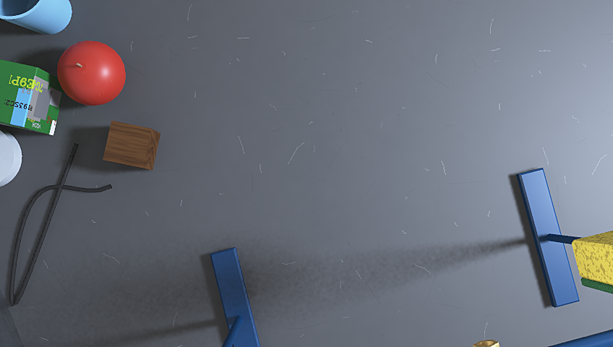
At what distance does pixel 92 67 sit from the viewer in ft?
1.981

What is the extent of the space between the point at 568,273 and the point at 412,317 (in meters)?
0.188

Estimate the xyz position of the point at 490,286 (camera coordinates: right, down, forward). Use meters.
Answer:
(0.216, 0.133, 0.667)

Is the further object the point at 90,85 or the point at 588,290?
the point at 588,290

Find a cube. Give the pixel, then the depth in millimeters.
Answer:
(131, 145), 621 millimeters

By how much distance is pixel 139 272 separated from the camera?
0.658 m

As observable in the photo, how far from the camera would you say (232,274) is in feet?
2.128

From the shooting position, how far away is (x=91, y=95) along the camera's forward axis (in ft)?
2.015

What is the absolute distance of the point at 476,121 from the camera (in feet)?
2.221

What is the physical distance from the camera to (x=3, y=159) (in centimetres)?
64.2

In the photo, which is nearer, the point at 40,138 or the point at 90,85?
the point at 90,85

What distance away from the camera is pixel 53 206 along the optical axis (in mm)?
654

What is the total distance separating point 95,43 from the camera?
2.032 feet

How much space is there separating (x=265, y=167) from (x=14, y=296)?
324 millimetres

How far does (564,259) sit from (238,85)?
0.430 m

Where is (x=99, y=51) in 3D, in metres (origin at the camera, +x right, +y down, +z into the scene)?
(-0.223, -0.131, 0.611)

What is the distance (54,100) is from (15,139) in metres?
0.068
